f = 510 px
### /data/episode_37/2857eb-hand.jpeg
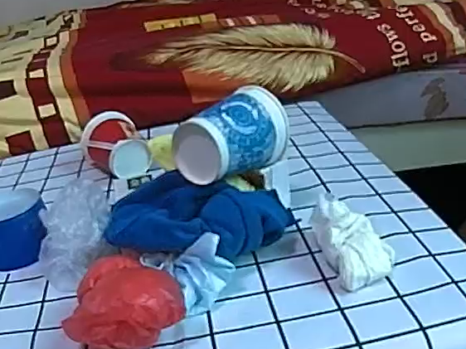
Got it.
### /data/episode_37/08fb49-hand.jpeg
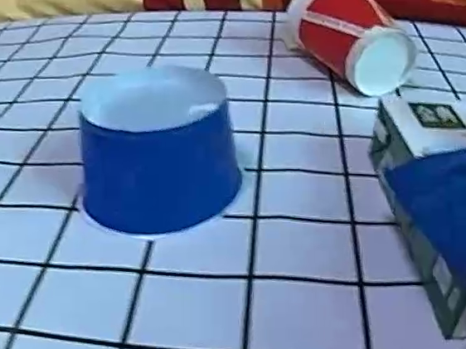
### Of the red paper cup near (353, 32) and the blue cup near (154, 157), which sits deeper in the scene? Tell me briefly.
That's the red paper cup.

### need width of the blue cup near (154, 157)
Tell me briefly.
I'd put it at 2.8 in.

